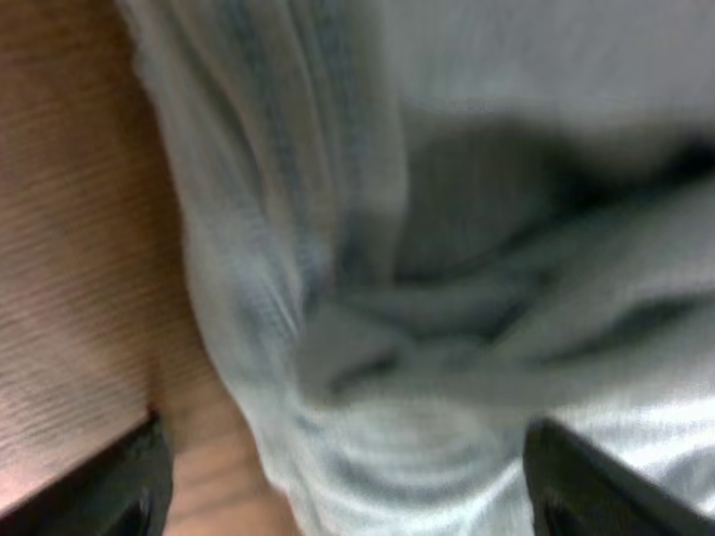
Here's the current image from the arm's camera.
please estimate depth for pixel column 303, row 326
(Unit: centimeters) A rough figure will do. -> 8 cm from the camera.
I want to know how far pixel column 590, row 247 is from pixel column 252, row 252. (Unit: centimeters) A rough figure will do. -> Looks like 6 cm.
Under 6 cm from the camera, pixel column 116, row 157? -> No
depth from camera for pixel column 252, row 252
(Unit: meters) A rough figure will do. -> 0.08 m or so.
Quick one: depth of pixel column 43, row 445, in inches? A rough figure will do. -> The depth is 4 in.
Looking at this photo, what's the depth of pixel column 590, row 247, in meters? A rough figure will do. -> Depth: 0.08 m.
